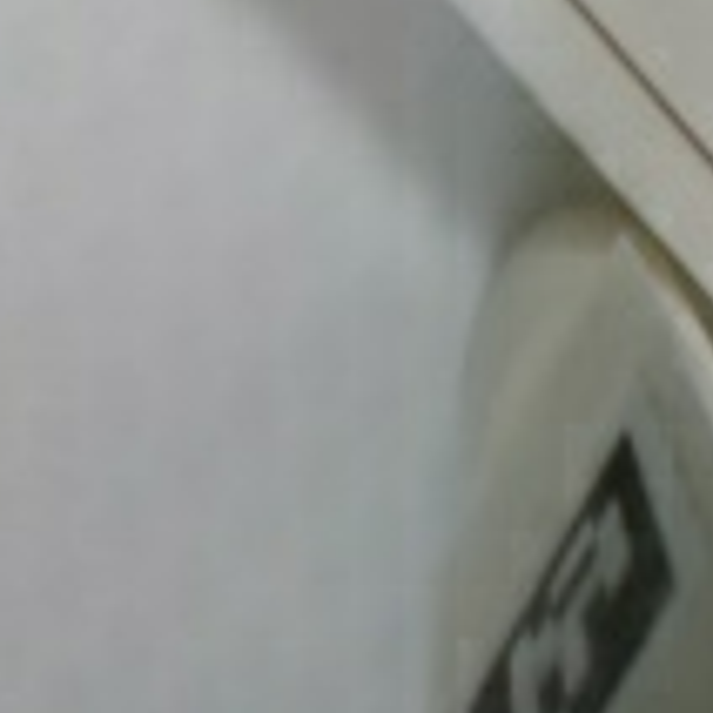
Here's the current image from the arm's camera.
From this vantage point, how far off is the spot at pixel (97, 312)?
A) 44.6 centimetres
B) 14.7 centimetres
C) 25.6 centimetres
B
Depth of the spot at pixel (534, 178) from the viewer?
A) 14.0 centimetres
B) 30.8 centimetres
A
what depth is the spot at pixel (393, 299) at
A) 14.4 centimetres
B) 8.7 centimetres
A
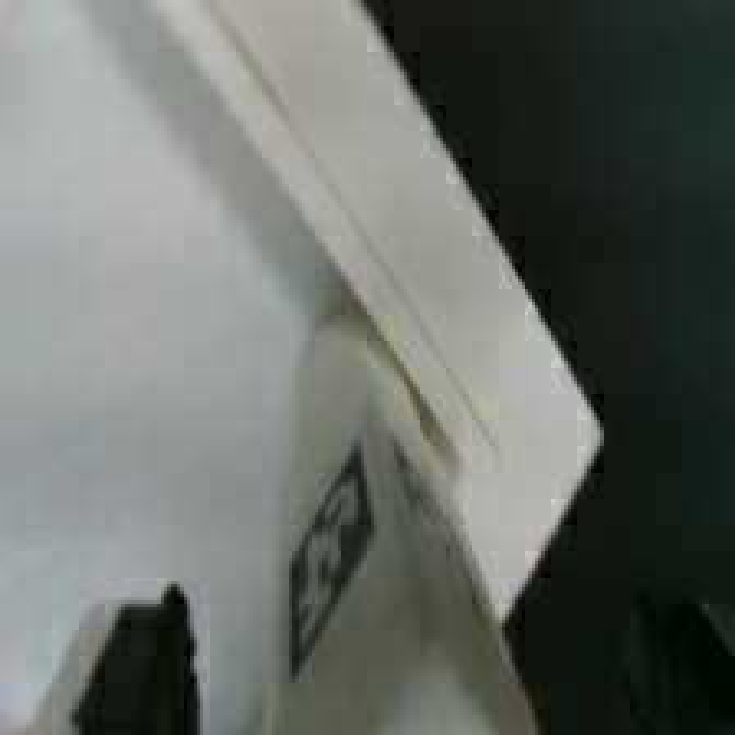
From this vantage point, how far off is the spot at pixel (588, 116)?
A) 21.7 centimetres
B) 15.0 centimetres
B
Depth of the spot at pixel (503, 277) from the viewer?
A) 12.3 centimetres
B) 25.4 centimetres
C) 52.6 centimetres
A
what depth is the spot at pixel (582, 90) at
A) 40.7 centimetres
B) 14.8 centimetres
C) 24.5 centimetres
B
